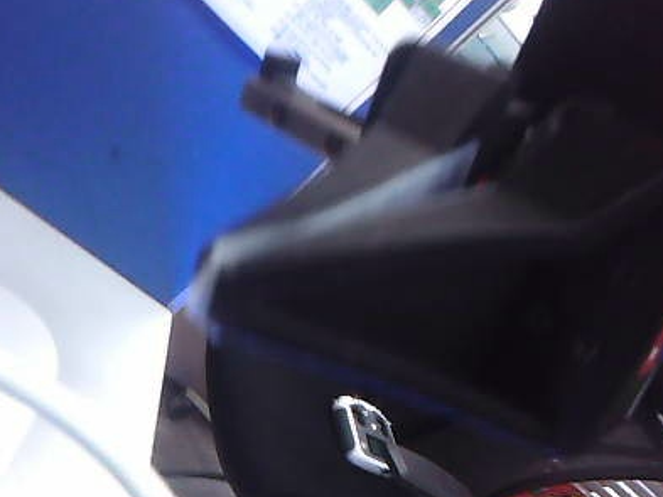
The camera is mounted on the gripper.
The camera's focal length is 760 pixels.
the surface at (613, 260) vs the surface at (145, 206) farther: surface at (145, 206)
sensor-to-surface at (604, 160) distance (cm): 12.6
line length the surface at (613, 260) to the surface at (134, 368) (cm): 54.8
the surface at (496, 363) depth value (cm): 12.9
